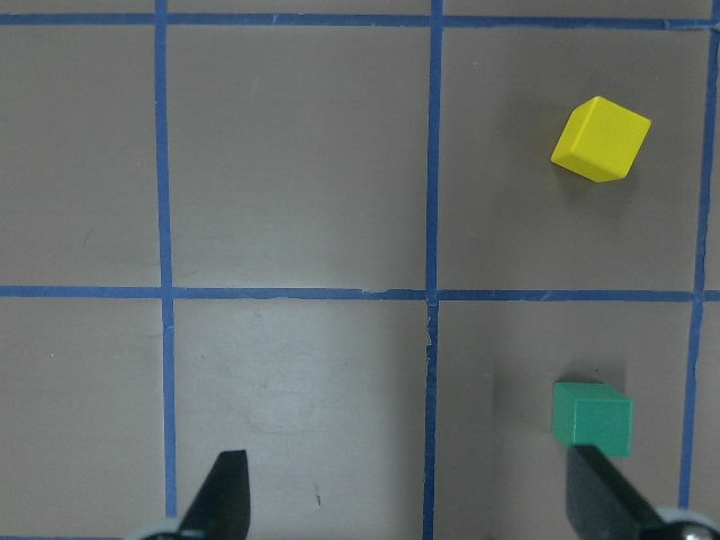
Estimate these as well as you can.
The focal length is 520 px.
To face the yellow block at 603,134 head-on, the arm should shift in its camera frame up.
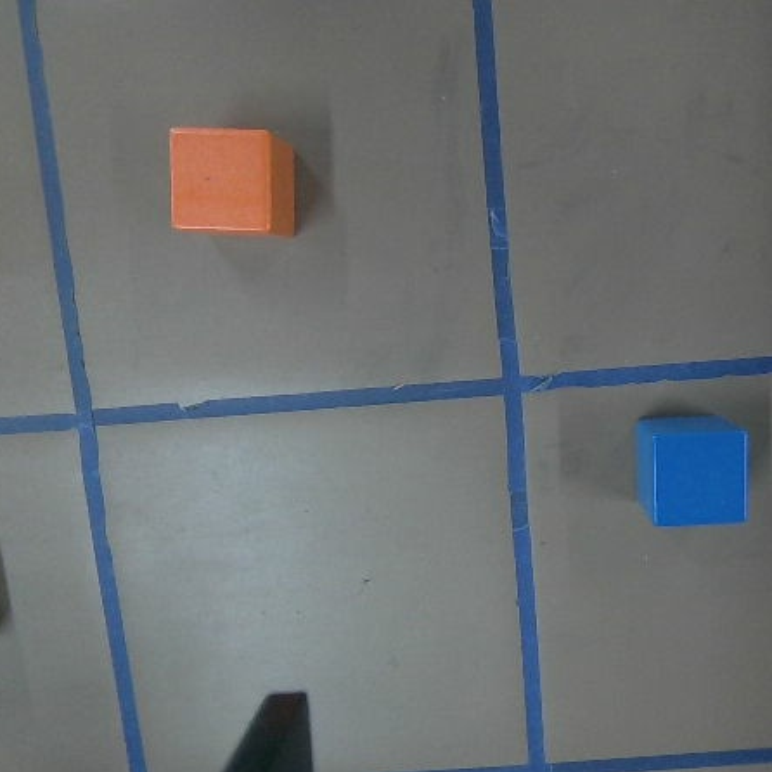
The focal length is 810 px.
To face the orange block at 231,173 head-on, the arm should shift in its camera frame up.
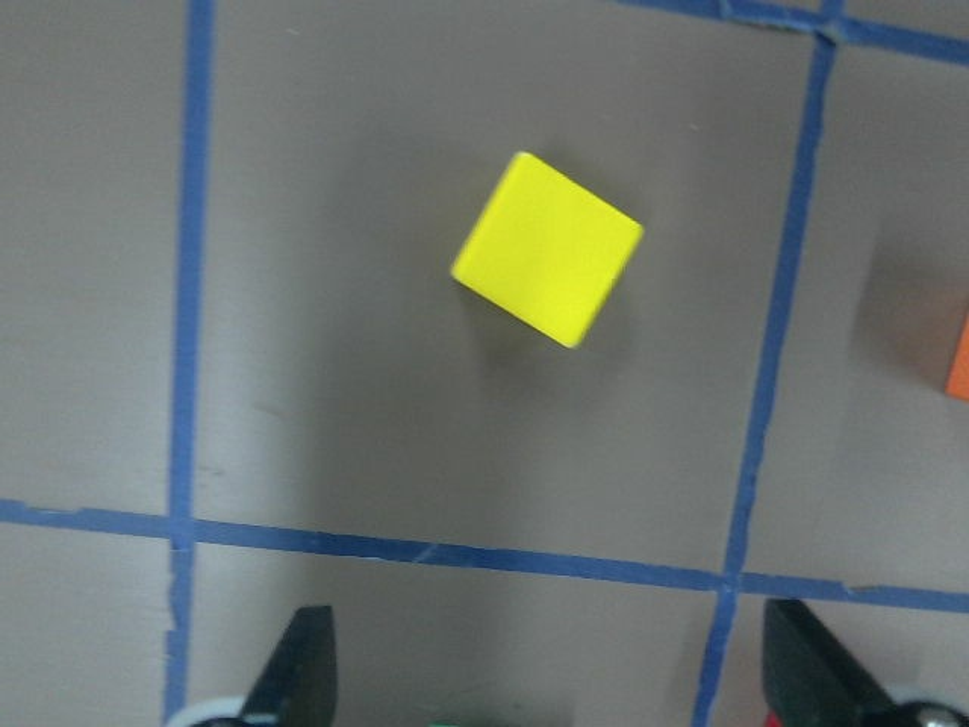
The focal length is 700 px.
To face the yellow block at 547,250 head-on, the arm should shift in its camera frame up.
